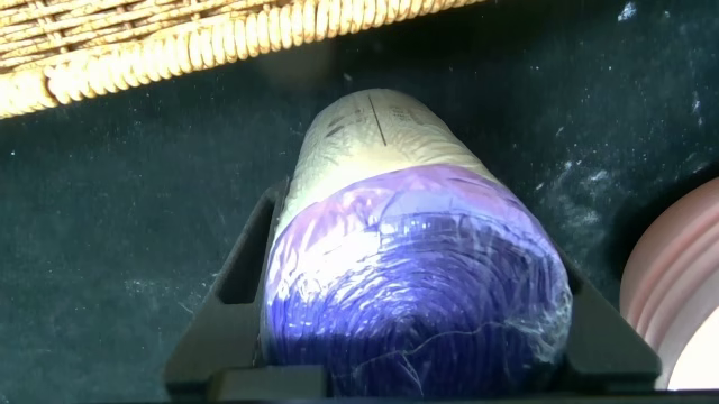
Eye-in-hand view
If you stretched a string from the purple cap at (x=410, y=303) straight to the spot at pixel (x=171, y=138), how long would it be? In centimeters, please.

14.0 centimeters

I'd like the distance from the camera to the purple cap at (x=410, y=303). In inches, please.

2.5 inches

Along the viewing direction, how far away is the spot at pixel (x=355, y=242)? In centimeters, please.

6.0 centimeters

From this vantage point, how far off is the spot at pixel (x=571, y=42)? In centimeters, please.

14.9 centimeters

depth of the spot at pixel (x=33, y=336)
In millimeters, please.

207 millimeters

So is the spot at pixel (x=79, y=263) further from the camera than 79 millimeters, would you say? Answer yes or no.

yes

